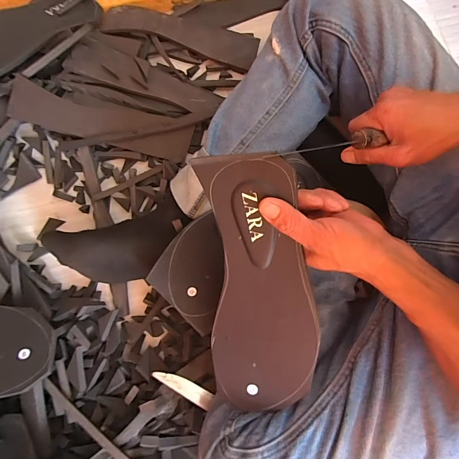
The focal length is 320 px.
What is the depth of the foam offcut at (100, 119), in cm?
46.8
